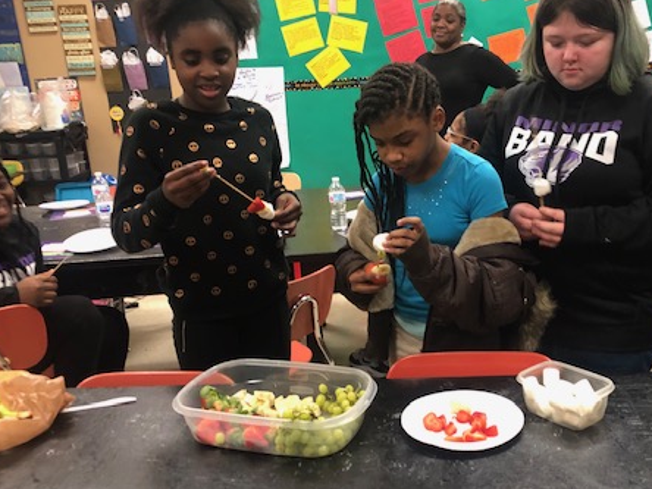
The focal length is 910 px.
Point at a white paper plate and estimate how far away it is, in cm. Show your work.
Position in the image: (475, 404)
Edge pixels: (403, 417), (524, 419)
Span in the image = sqrt((524 - 403)**2 + (419 - 417)**2) = 121 px
True span ~ 22.4 cm
Distance from the camera = focal length * true span / span in the image = 910 * 22.4 / 121 = 168.5 cm
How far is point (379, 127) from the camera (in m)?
1.870
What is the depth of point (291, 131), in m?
4.623
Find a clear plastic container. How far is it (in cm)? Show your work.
Position in the image: (275, 426)
Edge pixels: (174, 408), (369, 406)
Span in the image = sqrt((369 - 174)**2 + (408 - 406)**2) = 195 px
True span ~ 34.4 cm
Distance from the camera = focal length * true span / span in the image = 910 * 34.4 / 195 = 160.5 cm
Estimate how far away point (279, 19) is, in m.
4.458
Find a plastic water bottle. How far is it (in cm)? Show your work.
Position in the image: (338, 206)
Edge pixels: (335, 178), (339, 232)
Span in the image = sqrt((339 - 335)**2 + (232 - 178)**2) = 54 px
True span ~ 19.4 cm
Distance from the camera = focal length * true span / span in the image = 910 * 19.4 / 54 = 326.9 cm
